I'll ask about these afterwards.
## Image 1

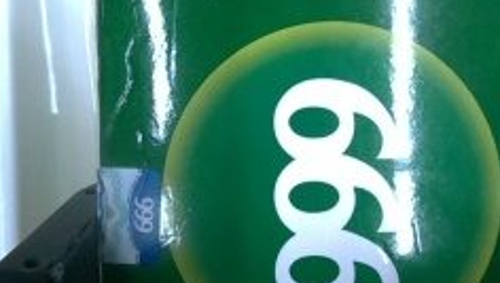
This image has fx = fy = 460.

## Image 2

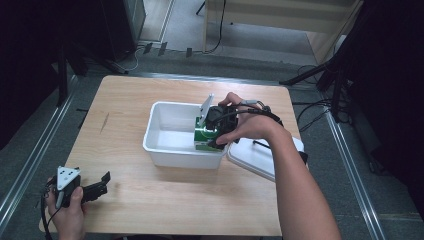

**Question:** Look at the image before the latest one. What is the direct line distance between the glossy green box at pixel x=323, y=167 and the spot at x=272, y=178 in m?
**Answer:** 0.009 metres.

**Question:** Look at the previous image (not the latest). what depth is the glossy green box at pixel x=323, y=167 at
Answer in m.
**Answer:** 0.076 metres.

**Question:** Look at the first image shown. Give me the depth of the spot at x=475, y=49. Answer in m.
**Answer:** 0.076 metres.

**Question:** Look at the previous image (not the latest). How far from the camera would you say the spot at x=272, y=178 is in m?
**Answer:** 0.076 metres.

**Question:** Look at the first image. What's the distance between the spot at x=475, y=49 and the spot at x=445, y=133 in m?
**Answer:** 0.015 metres.

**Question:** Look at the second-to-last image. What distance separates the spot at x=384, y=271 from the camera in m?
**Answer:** 0.075 metres.

